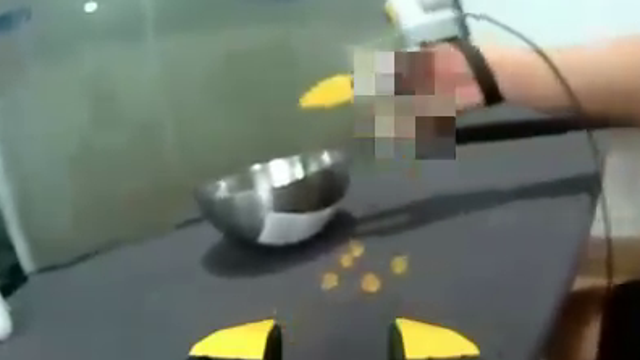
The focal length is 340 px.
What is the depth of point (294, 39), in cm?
92.7
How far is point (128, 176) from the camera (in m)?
0.643
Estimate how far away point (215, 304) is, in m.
0.293
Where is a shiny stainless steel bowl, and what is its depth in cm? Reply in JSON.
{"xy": [277, 204], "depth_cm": 34.4}
